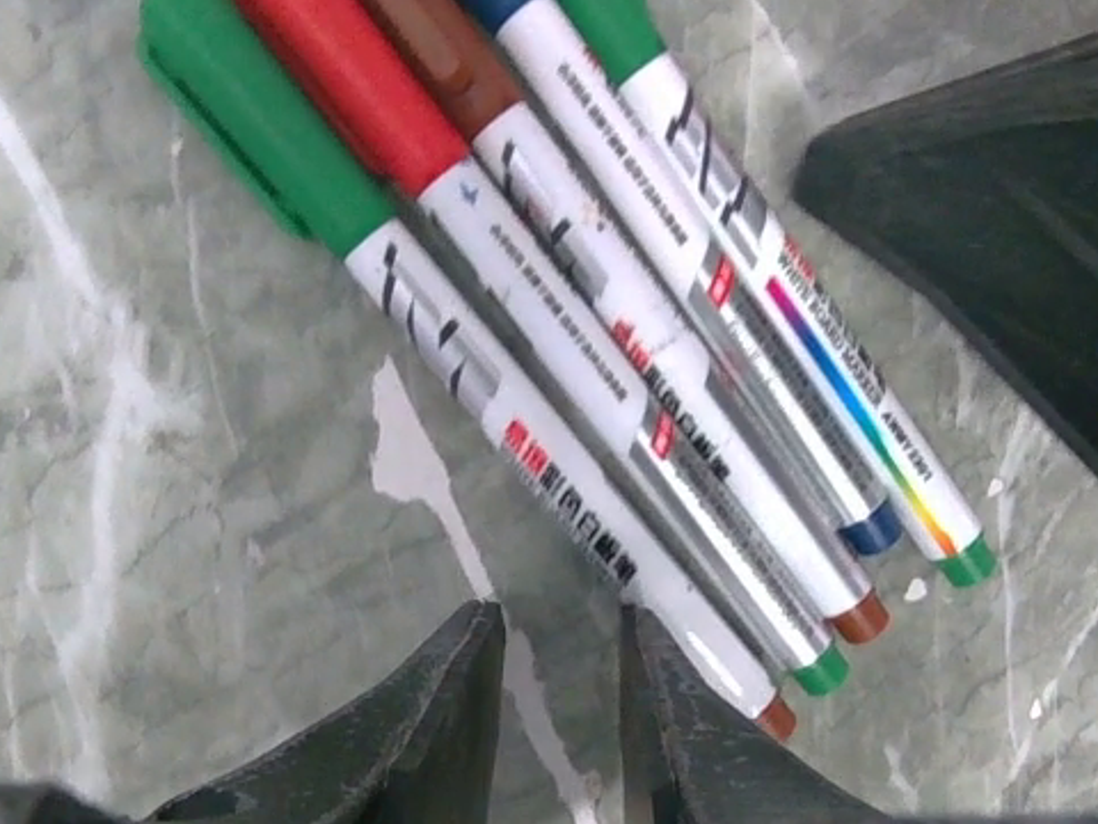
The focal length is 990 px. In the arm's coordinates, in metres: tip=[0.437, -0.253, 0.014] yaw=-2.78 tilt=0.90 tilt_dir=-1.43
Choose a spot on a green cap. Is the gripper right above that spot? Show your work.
Green cap: at (227, 85)
Where the gripper would land: (548, 619)
Error right in the picture ≈ -0.047 m
Error up in the picture ≈ 0.073 m
Picture right, in the arm's axes = (cos(yaw), sin(yaw)) = (cos(-2.78), sin(-2.78)) = (-0.935, -0.354)
Picture up, in the arm's axes = (-sin(yaw), cos(yaw)) = (0.354, -0.935)
Move = error right × picture right + error up × picture up = -0.047 × (-0.935, -0.354) + 0.073 × (0.354, -0.935) = (0.070, -0.052) m
Goal = tip + move = (0.437, -0.253) + (0.070, -0.052) = (0.507, -0.305) m
Length of the move = √(0.070² + (-0.052)²) = 0.087 m
Lined up (within 0.02 m)? 0.087 ≥ 0.02, so no
